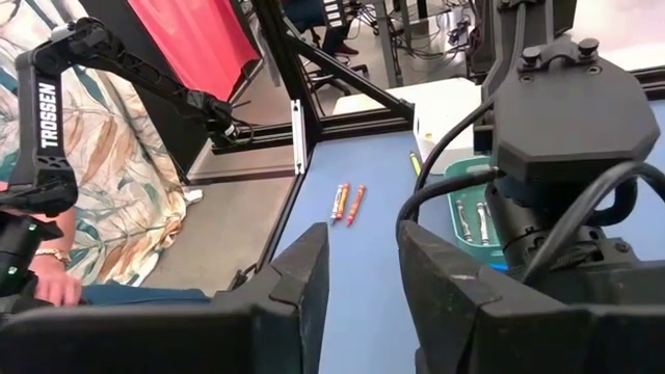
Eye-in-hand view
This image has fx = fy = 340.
Which way and how far, horizontally and vertically, to line the fingers up with the teal tray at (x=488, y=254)?
Answer:
Right 16.8 centimeters; down 15.1 centimeters
